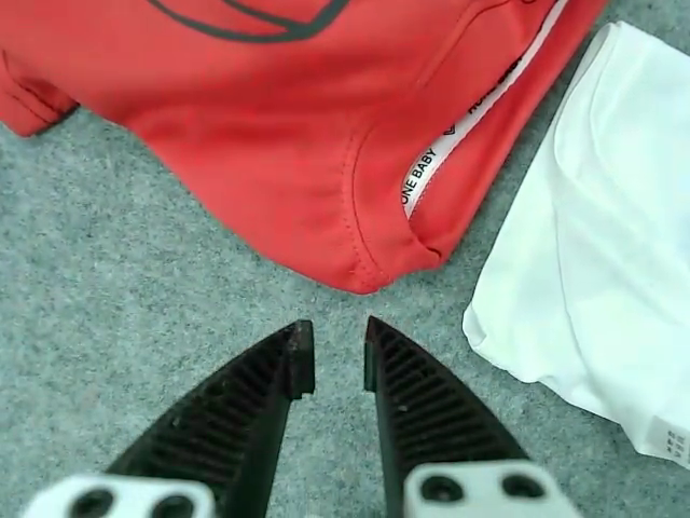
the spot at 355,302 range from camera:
20.7 centimeters
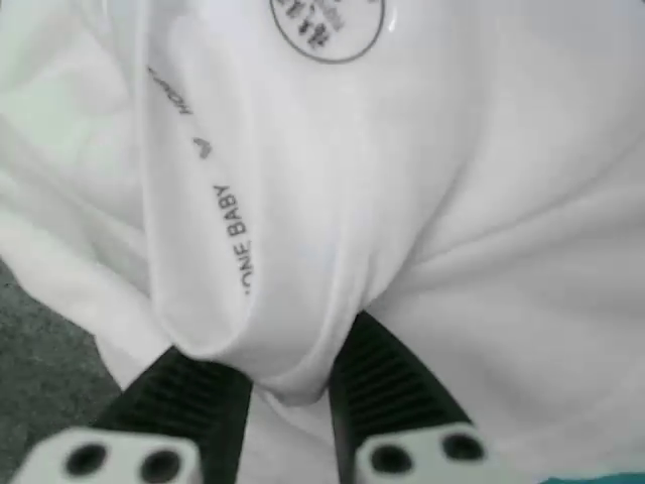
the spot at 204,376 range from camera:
10.0 centimeters
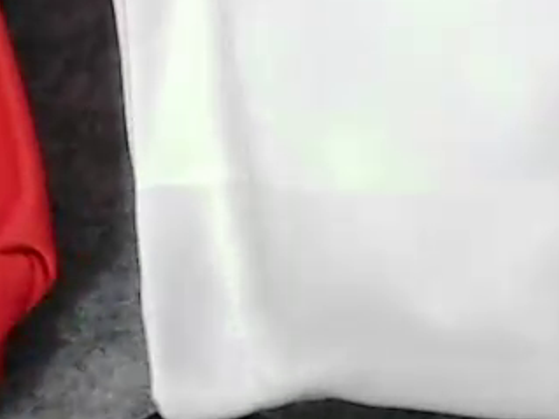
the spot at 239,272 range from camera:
12.4 centimeters
